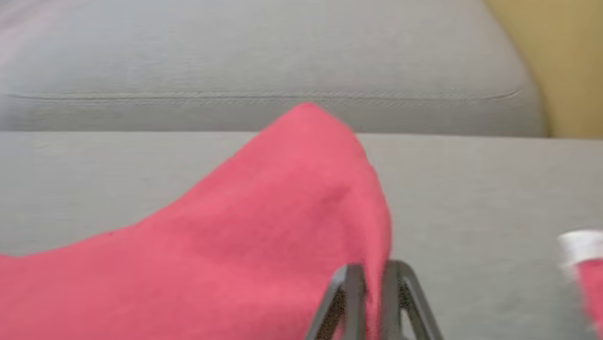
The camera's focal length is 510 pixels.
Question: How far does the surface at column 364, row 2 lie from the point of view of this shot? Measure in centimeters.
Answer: Its depth is about 61 centimeters.

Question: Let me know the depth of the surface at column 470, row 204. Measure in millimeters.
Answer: I'd estimate 247 millimeters.

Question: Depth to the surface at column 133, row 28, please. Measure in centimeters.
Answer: Approximately 56 centimeters.

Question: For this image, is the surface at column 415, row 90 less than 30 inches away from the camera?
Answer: yes

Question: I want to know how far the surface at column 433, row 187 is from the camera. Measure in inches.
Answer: It's about 10 inches away.

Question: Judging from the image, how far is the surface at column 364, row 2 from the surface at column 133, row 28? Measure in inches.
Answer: Best guess: 10 inches.

